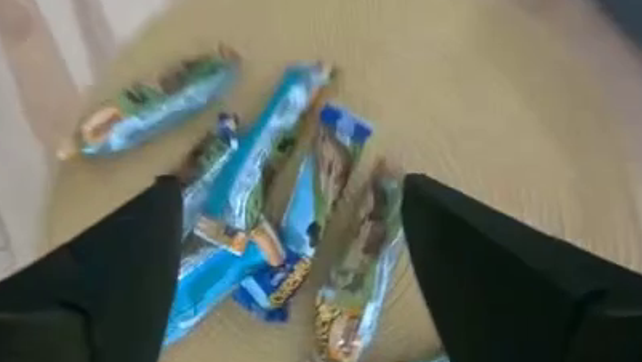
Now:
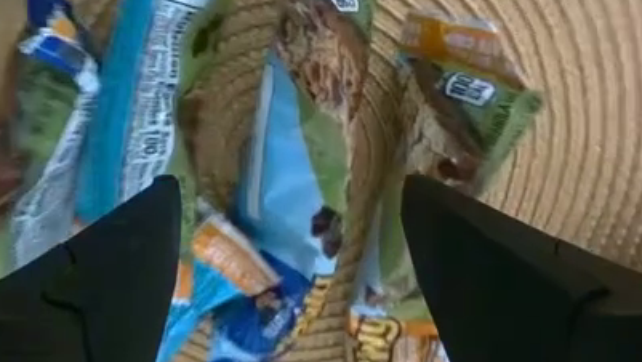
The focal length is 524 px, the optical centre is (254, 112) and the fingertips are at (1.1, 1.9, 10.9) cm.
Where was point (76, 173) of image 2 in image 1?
[215, 182]
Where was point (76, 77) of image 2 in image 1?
[230, 140]
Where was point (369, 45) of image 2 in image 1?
[355, 165]
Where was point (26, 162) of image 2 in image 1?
[200, 169]
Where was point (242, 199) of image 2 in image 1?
[280, 217]
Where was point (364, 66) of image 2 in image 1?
[347, 168]
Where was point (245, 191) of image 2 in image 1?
[283, 214]
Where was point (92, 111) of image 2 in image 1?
[231, 156]
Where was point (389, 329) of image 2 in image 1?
[336, 309]
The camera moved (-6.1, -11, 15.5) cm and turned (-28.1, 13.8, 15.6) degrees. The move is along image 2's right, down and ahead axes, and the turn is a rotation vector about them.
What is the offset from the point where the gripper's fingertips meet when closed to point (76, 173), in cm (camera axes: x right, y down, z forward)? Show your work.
In image 1: (215, 182)
Lens distortion: small
With the camera's turn undone = (215, 182) rotated by (28.1, -13.8, -15.6) degrees = (61, -56)
Shift in y = -56 - 173 = -229 px
Pixels from centre = -56 - 112 = -168 px
Depth = (focal length * move down - pixels from centre * move ahead) / shift = (524 * (-11) - (-168) * 15.5) / (-229) = (-5764 - (-2604)) / (-229) = -3160 / (-229) = 13.8 cm
Right of the camera = (x - centre x) * depth / focal length = (76 - 254) * 13.8 / 524 = -4.7 cm
Down from the camera = (y - centre y) * depth / focal length = (173 - 112) * 13.8 / 524 = 1.6 cm
From the fingertips = (right, down, depth) - fingertips = (-4.7, 1.6, 13.8) - (1.1, 1.9, 10.9) = (-5.8, -0.3, 2.9) cm
Would closing now pinch that exact spot? no
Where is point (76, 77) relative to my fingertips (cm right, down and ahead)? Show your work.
In image 1: (230, 140)
Lens distortion: small
With the camera's turn undone = (230, 140) rotated by (28.1, -13.8, -15.6) degrees = (60, -109)
Shift in y = -109 - 77 = -186 px
Pixels from centre = -109 - 112 = -221 px
Depth = (focal length * move down - pixels from centre * move ahead) / shift = (524 * (-11) - (-221) * 15.5) / (-186) = (-5764 - (-3425.5)) / (-186) = -2338.5 / (-186) = 12.6 cm
Right of the camera = (x - centre x) * depth / focal length = (76 - 254) * 12.6 / 524 = -4.3 cm
Down from the camera = (y - centre y) * depth / focal length = (77 - 112) * 12.6 / 524 = -0.8 cm
From the fingertips = (right, down, depth) - fingertips = (-4.3, -0.8, 12.6) - (1.1, 1.9, 10.9) = (-5.4, -2.7, 1.7) cm
Would closing now pinch that exact spot? no
